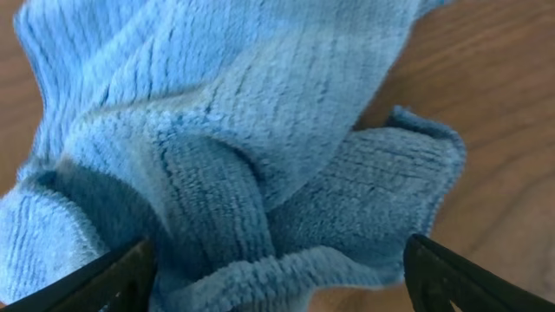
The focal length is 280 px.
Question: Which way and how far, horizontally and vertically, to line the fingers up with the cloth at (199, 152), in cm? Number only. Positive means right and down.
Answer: (-2.9, -2.6)

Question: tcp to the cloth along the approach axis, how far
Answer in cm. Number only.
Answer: 2.8

